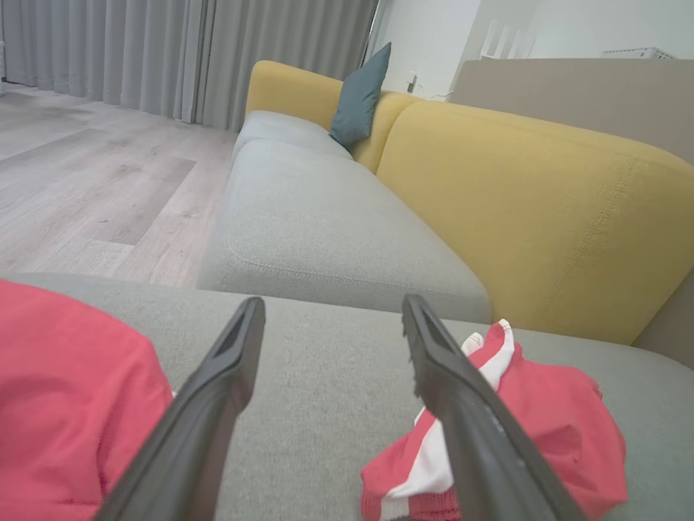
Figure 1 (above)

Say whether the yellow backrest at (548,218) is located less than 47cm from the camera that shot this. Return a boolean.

false

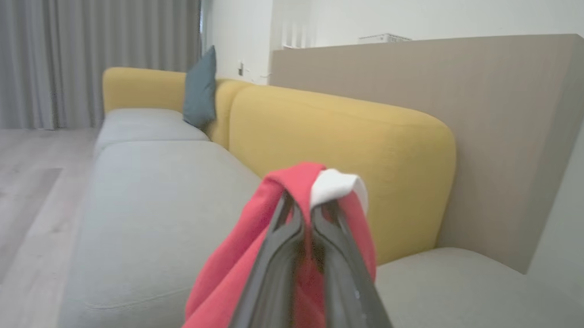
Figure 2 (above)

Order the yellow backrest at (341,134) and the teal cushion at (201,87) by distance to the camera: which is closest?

the yellow backrest

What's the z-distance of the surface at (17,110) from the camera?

268.2cm

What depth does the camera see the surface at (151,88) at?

247.7cm

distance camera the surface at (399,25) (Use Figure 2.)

124.7cm

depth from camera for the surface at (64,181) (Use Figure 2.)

170.1cm

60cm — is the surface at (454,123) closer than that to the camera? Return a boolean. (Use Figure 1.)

false

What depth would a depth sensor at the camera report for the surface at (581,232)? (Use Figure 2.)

72.5cm

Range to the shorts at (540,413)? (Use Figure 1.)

26.1cm

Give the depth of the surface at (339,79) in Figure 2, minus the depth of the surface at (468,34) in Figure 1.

-44.4cm

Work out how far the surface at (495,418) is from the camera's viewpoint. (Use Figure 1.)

6.7cm

